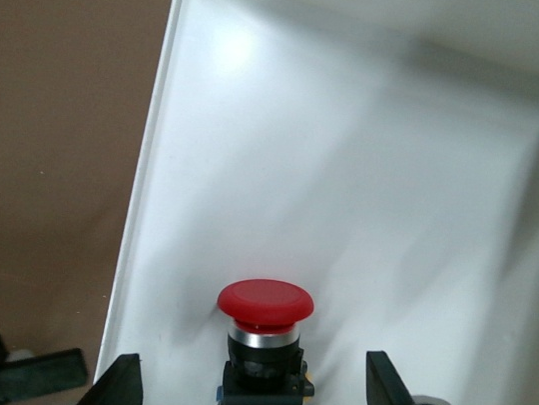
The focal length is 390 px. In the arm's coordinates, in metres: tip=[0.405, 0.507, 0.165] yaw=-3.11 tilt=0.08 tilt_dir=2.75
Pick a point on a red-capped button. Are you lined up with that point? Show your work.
Red-capped button: at (262, 304)
Where the gripper would land: (253, 359)
Error right in the picture ≈ 0.004 m
Error up in the picture ≈ 0.027 m
Picture right, in the arm's axes = (cos(yaw), sin(yaw)) = (cos(-3.11), sin(-3.11)) = (-1.000, -0.032)
Picture up, in the arm's axes = (-sin(yaw), cos(yaw)) = (0.032, -1.000)
Move = error right × picture right + error up × picture up = 0.004 × (-1.000, -0.032) + 0.027 × (0.032, -1.000) = (-0.003, -0.027) m
Goal = tip + move = (0.405, 0.507) + (-0.003, -0.027) = (0.402, 0.480) m
Length of the move = √((-0.003)² + (-0.027)²) = 0.027 m
Lined up (within 0.02 m)? 0.027 ≥ 0.02, so no
